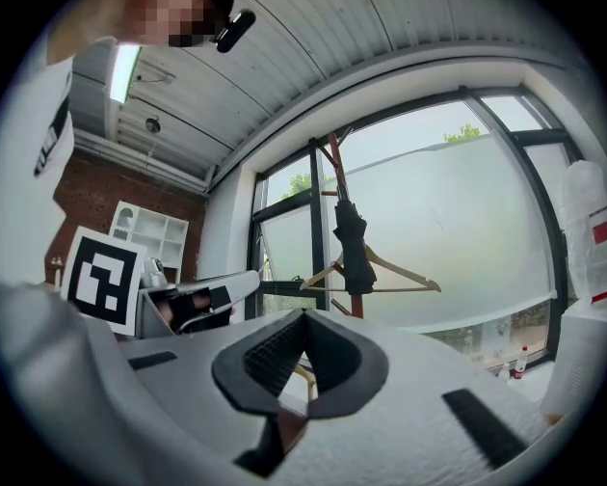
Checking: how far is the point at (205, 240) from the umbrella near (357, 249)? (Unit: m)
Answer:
2.20 m
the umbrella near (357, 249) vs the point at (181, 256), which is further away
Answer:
the point at (181, 256)
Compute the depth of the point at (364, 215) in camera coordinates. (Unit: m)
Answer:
1.00 m
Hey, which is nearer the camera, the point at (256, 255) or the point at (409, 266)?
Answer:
the point at (409, 266)
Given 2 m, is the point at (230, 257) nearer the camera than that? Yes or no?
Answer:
yes
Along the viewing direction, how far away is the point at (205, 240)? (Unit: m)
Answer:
1.89 m
